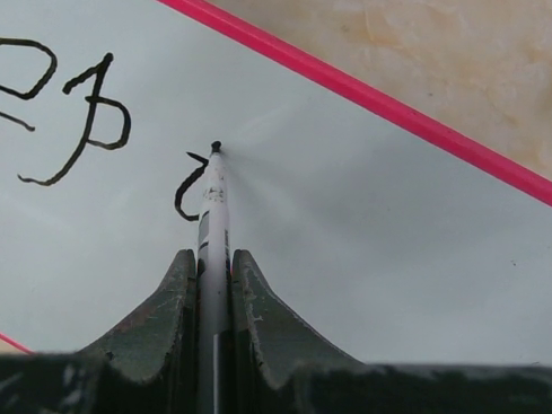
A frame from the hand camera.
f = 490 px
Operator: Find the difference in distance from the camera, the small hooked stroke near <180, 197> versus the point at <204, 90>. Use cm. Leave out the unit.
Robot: 4
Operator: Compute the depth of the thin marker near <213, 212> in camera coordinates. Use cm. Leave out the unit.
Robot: 15
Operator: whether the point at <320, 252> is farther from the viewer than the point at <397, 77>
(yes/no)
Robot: No.
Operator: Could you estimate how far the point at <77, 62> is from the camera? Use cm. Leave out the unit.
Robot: 18
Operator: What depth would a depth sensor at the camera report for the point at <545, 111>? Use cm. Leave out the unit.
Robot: 41
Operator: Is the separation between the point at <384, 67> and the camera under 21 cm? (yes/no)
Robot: No.
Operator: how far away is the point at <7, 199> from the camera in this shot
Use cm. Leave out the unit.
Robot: 25
